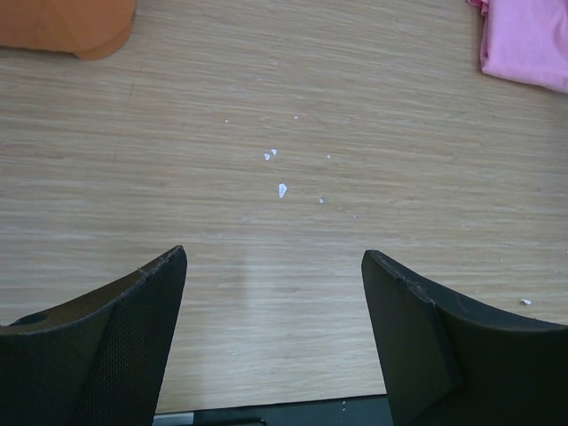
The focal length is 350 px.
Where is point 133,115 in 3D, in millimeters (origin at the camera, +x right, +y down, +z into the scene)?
(-159, -104, 363)

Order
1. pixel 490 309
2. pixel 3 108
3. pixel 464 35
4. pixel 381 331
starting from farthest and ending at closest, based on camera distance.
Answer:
pixel 464 35
pixel 3 108
pixel 381 331
pixel 490 309

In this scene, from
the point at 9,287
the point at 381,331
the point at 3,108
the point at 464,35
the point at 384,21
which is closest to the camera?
the point at 381,331

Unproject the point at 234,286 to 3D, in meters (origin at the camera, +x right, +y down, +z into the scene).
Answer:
(-0.052, 0.074, 0.360)

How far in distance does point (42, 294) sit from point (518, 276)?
0.54 m

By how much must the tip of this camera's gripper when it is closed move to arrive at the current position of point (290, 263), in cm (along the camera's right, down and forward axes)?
(1.0, 3.4, 22.9)

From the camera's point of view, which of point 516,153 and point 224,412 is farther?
point 516,153

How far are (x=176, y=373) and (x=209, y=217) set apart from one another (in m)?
0.15

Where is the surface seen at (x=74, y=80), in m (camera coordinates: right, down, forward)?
(-0.217, -0.139, 0.355)

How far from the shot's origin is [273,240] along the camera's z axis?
377mm

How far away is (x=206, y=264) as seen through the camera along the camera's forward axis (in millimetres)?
357

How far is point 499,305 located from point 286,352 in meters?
0.28

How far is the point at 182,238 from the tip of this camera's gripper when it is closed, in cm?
23.0

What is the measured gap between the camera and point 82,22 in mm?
296

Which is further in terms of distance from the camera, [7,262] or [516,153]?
[516,153]

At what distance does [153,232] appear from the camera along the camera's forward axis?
0.35 m

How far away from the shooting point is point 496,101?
48.6 cm

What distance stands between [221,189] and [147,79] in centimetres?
14.3

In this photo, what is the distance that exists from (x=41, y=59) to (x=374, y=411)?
1.659 feet

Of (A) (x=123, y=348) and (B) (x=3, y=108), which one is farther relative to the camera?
(B) (x=3, y=108)

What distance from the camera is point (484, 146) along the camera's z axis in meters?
0.47

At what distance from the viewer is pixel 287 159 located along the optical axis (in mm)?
397

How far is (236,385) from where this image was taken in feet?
1.13

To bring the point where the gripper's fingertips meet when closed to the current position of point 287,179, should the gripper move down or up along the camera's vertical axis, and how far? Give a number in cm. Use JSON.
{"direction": "up", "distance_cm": 5.8}

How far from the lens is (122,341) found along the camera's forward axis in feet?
0.29

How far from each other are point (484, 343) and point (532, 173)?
52.3cm

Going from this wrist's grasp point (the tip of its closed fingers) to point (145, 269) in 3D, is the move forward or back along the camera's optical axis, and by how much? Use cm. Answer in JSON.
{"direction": "back", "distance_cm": 3.1}
